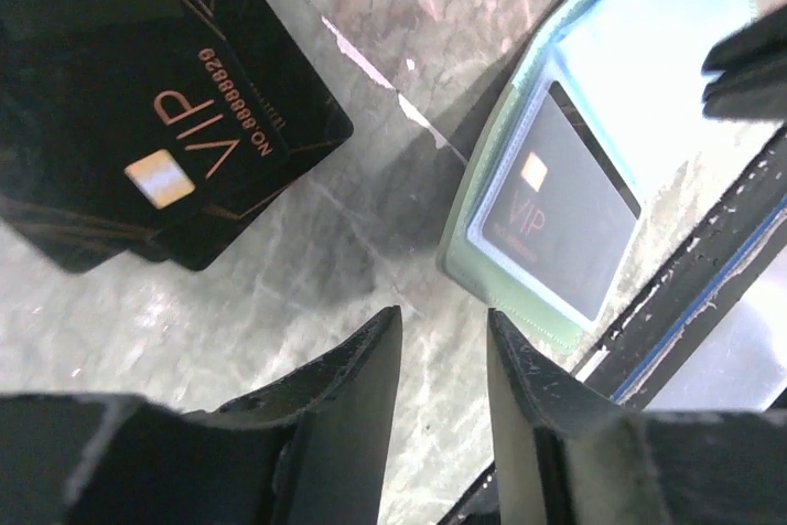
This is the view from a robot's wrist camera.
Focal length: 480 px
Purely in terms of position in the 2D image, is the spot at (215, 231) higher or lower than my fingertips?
higher
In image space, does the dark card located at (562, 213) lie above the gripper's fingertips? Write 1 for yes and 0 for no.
1
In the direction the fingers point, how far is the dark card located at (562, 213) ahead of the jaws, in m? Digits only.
0.036
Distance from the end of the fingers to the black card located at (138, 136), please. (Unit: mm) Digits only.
91
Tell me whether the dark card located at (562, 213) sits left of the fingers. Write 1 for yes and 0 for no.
0
